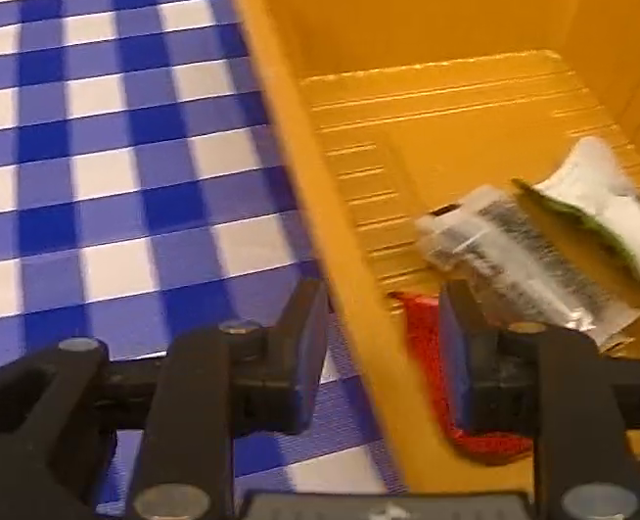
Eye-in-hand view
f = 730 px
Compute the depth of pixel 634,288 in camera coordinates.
I'd say 277 mm.
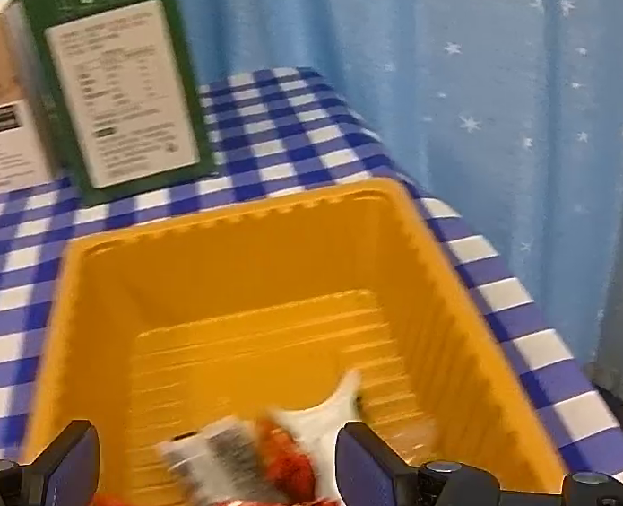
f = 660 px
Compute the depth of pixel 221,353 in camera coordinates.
I'd say 400 mm.
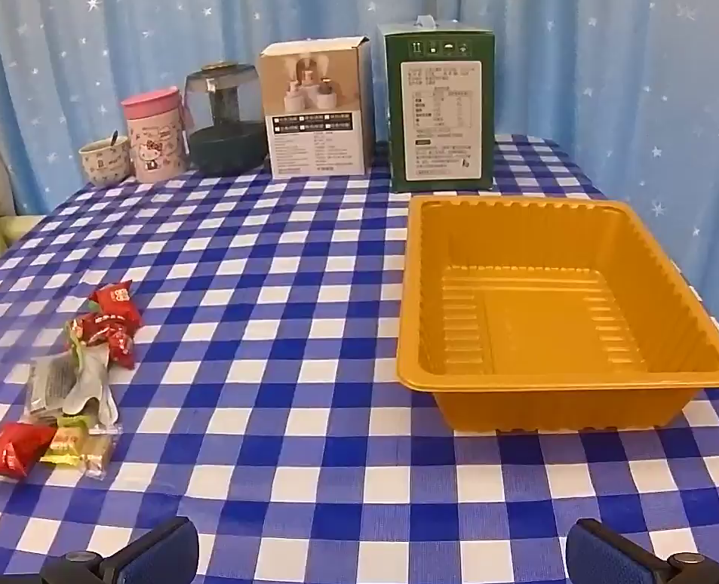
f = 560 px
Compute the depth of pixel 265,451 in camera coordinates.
I'd say 350 mm.
